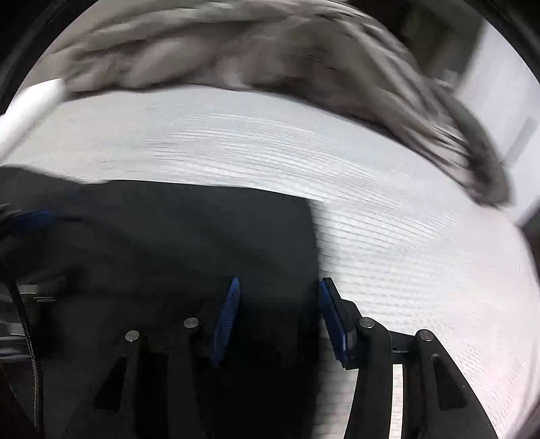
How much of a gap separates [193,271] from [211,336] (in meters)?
0.06

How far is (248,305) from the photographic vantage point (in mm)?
115

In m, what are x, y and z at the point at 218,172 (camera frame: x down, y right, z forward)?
(-0.052, -0.051, 0.173)

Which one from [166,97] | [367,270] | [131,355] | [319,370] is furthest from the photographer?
[166,97]

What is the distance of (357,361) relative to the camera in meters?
0.06

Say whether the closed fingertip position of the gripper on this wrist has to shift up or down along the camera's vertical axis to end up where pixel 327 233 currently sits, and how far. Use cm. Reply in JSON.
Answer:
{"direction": "up", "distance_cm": 3.4}

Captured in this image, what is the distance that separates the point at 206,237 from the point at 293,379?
106mm

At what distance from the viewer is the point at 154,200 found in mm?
143

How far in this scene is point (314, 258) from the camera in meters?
0.14

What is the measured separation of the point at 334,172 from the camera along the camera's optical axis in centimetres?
21.3

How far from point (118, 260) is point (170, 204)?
2.32 inches

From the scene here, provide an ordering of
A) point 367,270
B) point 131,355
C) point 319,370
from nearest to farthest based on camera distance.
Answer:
point 131,355 < point 319,370 < point 367,270

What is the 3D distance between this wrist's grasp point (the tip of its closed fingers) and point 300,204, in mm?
71

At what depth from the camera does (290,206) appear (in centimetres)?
16.3

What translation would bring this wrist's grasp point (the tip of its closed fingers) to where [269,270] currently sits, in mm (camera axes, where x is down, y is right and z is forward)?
(-11, -6, 4)

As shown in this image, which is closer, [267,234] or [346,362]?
[346,362]

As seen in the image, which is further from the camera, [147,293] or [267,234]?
[267,234]

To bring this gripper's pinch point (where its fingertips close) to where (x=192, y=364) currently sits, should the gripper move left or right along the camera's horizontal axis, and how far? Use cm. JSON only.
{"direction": "left", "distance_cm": 2.9}

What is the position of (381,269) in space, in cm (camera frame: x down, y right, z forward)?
(3.1, 8.2, 14.8)

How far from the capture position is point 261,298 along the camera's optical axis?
0.12 metres

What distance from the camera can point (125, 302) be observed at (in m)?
0.10

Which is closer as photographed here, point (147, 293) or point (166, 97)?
point (147, 293)

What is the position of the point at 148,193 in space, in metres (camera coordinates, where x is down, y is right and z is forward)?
(-0.031, -0.106, 0.144)

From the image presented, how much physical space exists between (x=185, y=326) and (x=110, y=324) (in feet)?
0.22

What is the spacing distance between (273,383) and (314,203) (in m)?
0.14

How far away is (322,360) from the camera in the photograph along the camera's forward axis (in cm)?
10.1

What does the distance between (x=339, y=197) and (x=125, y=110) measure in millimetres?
357
